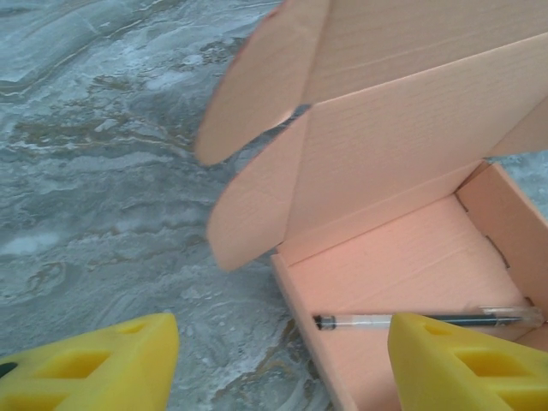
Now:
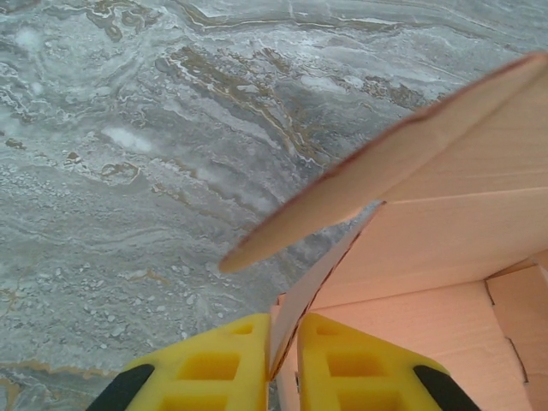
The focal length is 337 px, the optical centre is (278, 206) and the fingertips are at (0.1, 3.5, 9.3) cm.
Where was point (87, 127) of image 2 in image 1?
out of view
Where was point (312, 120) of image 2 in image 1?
[182, 116]
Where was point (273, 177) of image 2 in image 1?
[184, 186]
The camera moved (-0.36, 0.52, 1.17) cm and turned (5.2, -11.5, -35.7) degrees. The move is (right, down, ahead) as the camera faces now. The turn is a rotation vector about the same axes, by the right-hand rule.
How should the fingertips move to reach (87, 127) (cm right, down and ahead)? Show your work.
Match in image 1: out of view, so can't triangulate
Depth ≈ 21.7 cm
Right of the camera = (x − centre x) × depth / focal length = (87 − 278) × 21.7 / 337 = -12.3 cm
Down from the camera = (y − centre y) × depth / focal length = (127 − 206) × 21.7 / 337 = -5.1 cm
From the fingertips = (right, down, depth) − fingertips = (-12.3, -5.1, 21.7) − (0.1, 3.5, 9.3) = (-12.4, -8.6, 12.4) cm
Would the fingertips close on that exact spot? no
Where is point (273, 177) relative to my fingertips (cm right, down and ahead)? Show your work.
Match in image 1: (184, 186)
Lens distortion: small
Without the rotation = (184, 186) rotated by (-5.2, 11.5, 35.7) degrees = (269, 186)
Parallax in y = 186 − 177 = 9 px, too small to triangulate
Depth ≈ 22.9 cm
Right of the camera = (x − centre x) × depth / focal length = (273 − 278) × 22.9 / 337 = -0.3 cm
Down from the camera = (y − centre y) × depth / focal length = (177 − 206) × 22.9 / 337 = -2.0 cm
From the fingertips = (right, down, depth) − fingertips = (-0.3, -2.0, 22.9) − (0.1, 3.5, 9.3) = (-0.4, -5.5, 13.6) cm
Would the fingertips close on that exact spot? no
